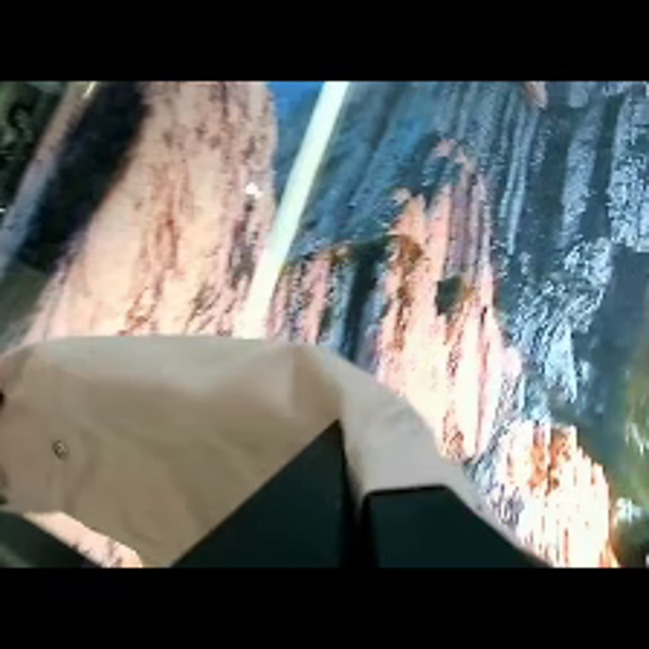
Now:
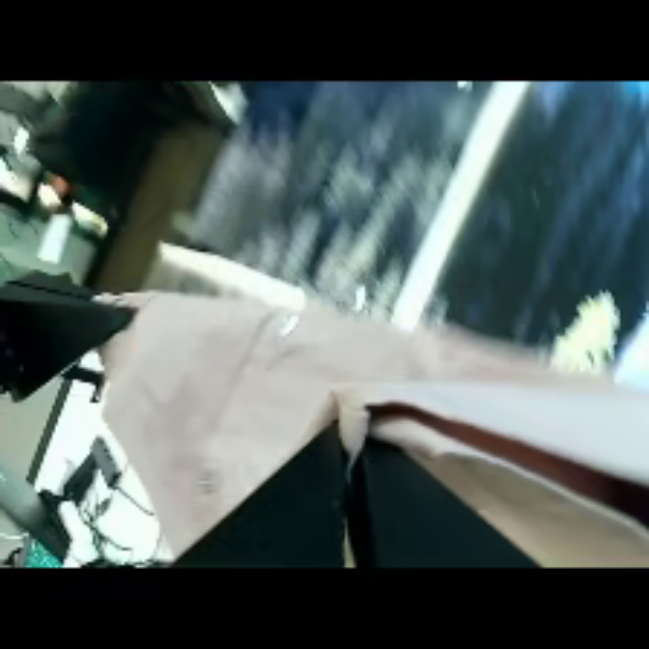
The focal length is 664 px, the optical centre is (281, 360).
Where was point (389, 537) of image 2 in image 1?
on the gripper
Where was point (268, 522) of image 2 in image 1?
on the gripper
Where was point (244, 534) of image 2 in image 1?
on the gripper
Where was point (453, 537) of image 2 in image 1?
on the gripper
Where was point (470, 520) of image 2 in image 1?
on the gripper
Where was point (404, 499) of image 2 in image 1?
on the gripper
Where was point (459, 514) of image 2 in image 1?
on the gripper
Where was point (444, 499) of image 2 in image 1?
on the gripper
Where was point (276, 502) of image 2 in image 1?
on the gripper
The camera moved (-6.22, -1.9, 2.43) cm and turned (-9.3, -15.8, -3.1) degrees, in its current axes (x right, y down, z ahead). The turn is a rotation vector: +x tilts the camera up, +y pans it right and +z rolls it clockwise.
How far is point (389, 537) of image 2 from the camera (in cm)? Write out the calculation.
In image 1: it moves with the camera, so can't triangulate
Depth by eye ≈ 10.9 cm
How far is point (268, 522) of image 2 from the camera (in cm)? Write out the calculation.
In image 1: it moves with the camera, so can't triangulate
Depth by eye ≈ 11.1 cm
